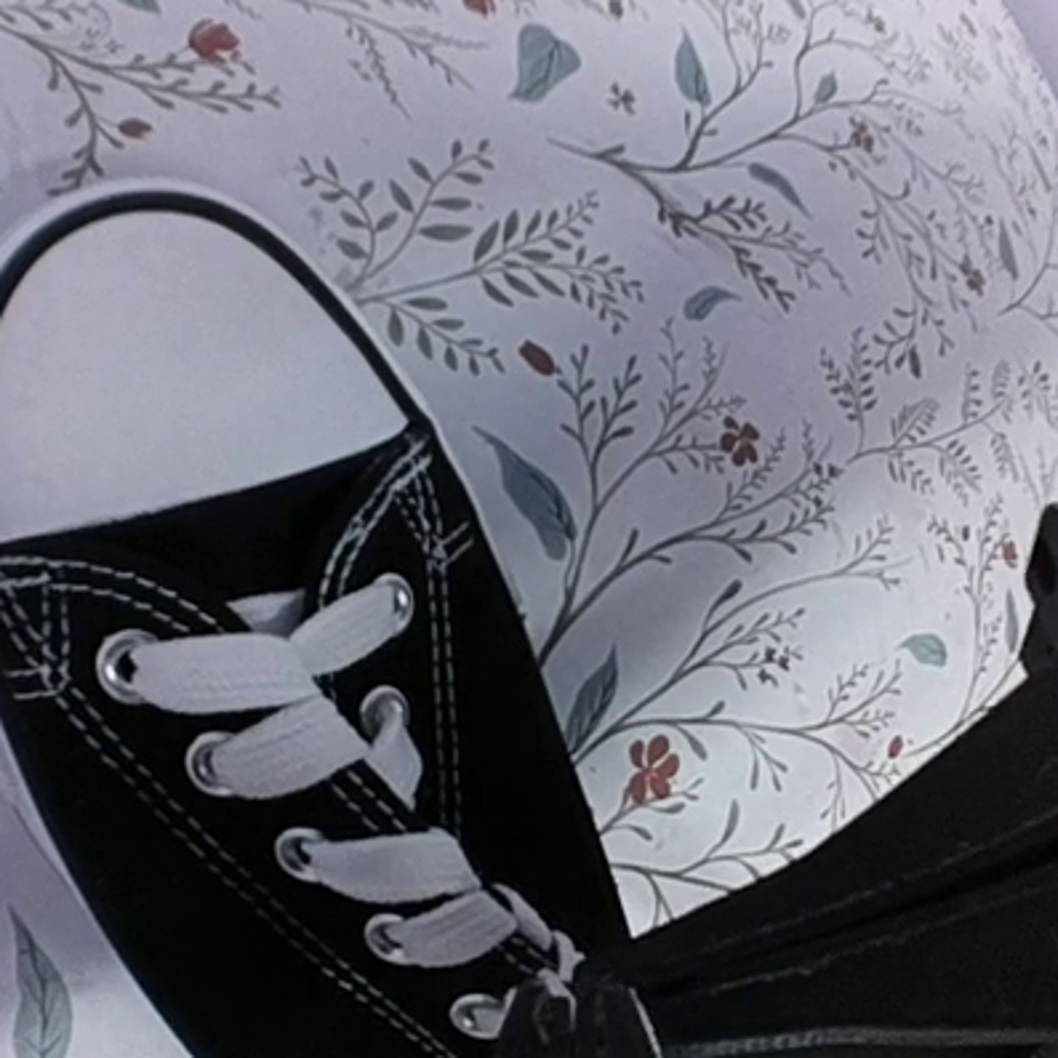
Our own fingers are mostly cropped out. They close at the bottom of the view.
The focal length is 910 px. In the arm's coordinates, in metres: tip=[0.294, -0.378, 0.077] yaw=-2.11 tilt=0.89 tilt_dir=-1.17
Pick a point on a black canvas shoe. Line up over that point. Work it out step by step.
Black canvas shoe: pixel (249, 680)
Spot straight below the gripper: (463, 979)
Gap right in the image ~ -0.029 m
Gap up in the image ~ 0.039 m
Image right, in the arm's axes = (cos(yaw), sin(yaw)) = (cos(-2.11), sin(-2.11)) = (-0.513, -0.858)
Image up, in the arm's axes = (-sin(yaw), cos(yaw)) = (0.858, -0.513)
Move = gap right * image right + gap up * image up = -0.029 * (-0.513, -0.858) + 0.039 * (0.858, -0.513) = (0.048, 0.005) m
New position = tip + move = (0.294, -0.378) + (0.048, 0.005) = (0.342, -0.373) m
Length of the move = sqrt(0.048**2 + 0.005**2) = 0.048 m
Lined up already (within 0.02 m)? 0.048 >= 0.02, so no
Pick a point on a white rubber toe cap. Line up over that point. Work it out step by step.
White rubber toe cap: pixel (166, 371)
Spot straight below the gripper: (463, 979)
Gap right in the image ~ -0.044 m
Gap up in the image ~ 0.080 m
Image right, in the arm's axes = (cos(yaw), sin(yaw)) = (cos(-2.11), sin(-2.11)) = (-0.513, -0.858)
Image up, in the arm's axes = (-sin(yaw), cos(yaw)) = (0.858, -0.513)
Move = gap right * image right + gap up * image up = -0.044 * (-0.513, -0.858) + 0.080 * (0.858, -0.513) = (0.091, -0.003) m
New position = tip + move = (0.294, -0.378) + (0.091, -0.003) = (0.385, -0.381) m
Length of the move = sqrt(0.091**2 + (-0.003)**2) = 0.091 m
Lined up already (within 0.02 m)? 0.091 >= 0.02, so no
